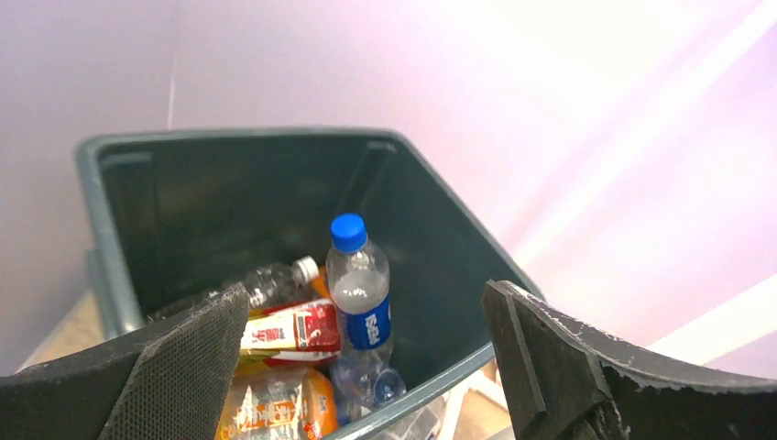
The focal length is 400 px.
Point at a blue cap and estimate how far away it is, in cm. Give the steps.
Pixel: (349, 231)
Endpoints: (345, 213), (352, 251)
Size in pixels = sqrt((352 - 345)^2 + (251 - 213)^2) = 39 px
Physical size: about 3.4 cm
Distance = focal length * physical size / size in pixels = 400 * 3.4 / 39 = 34.9 cm
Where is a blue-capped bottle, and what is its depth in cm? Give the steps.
Pixel: (357, 263)
Endpoints: (330, 290), (387, 287)
Size in pixels = sqrt((387 - 330)^2 + (290 - 287)^2) = 57 px
Physical size: about 5.5 cm
Distance = focal length * physical size / size in pixels = 400 * 5.5 / 57 = 38.6 cm
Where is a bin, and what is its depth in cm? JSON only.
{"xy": [214, 203], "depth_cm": 38.8}
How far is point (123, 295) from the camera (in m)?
0.221
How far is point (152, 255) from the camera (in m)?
0.382
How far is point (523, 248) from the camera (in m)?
0.723
